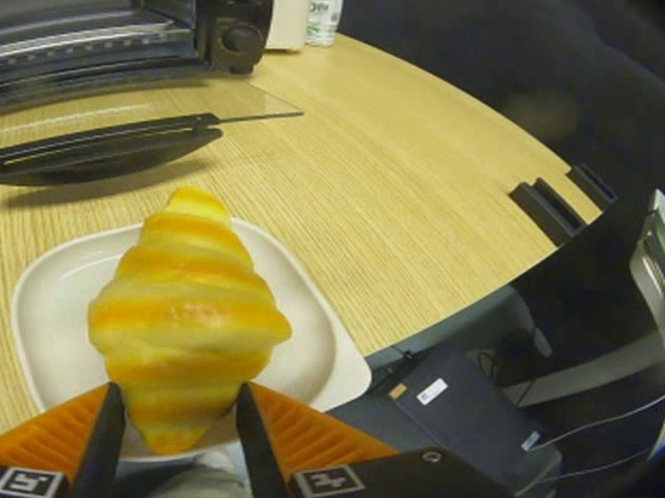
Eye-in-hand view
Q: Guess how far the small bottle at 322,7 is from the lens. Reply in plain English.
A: From the viewpoint of this photo, the small bottle at 322,7 is 20.8in away.
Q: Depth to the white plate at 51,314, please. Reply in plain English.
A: The white plate at 51,314 has a depth from the camera of 6.6in.
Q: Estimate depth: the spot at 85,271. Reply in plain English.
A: Along the camera's viewing axis, the spot at 85,271 is 7.5in out.
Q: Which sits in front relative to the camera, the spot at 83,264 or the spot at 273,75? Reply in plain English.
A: Between the spot at 273,75 and the spot at 83,264, the nearer to the camera turns out to be the spot at 83,264.
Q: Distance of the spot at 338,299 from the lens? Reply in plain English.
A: In camera coordinates, the spot at 338,299 has a depth of 9.7in.
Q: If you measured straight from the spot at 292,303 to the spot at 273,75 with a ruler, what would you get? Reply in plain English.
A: In the real scene, the spot at 292,303 and the spot at 273,75 are separated by 12.5in, point to point.
